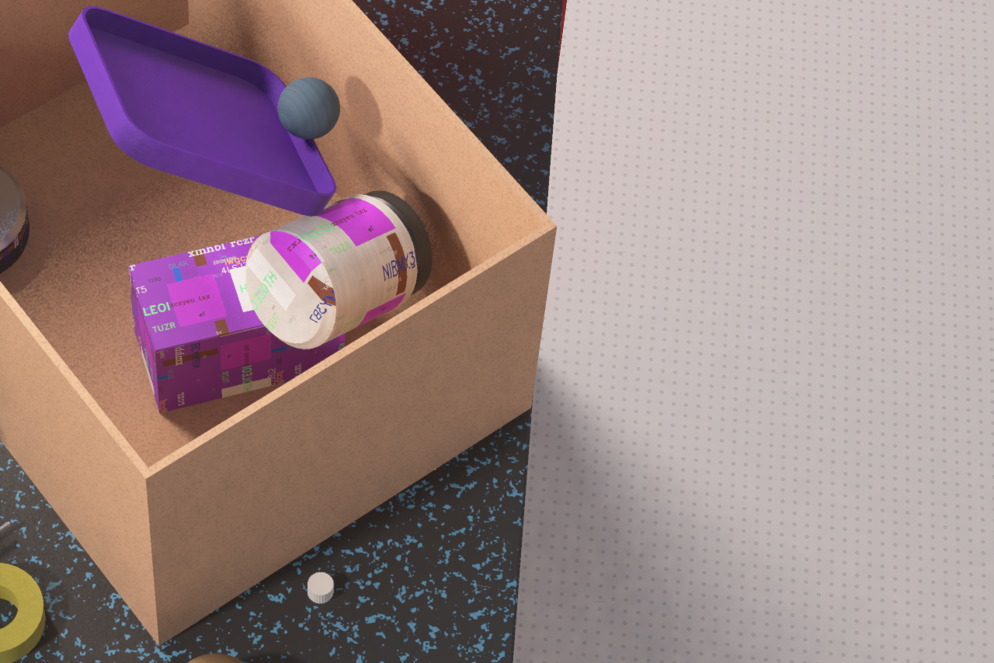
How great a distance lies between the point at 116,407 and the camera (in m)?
1.965

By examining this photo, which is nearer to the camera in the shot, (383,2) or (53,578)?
(53,578)

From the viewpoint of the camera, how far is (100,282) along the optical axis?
201.5cm

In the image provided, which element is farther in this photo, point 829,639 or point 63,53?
point 829,639

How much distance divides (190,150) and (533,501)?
3.424 ft

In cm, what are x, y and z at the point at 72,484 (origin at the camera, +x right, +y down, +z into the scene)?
(-26.4, 9.6, 184.7)

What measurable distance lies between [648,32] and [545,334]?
15.45 inches

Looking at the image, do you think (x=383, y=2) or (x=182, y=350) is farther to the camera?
(x=383, y=2)

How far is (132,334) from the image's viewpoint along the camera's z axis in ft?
6.545

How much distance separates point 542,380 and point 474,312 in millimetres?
1066

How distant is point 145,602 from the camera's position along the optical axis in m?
1.848

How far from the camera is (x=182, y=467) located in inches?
67.43

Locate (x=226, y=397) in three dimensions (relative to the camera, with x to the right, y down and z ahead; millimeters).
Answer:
(-180, 44, 1974)

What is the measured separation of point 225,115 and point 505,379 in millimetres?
248

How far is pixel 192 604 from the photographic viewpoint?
1.865 meters

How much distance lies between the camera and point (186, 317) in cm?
191.1

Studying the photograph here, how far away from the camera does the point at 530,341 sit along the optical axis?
1.905 m
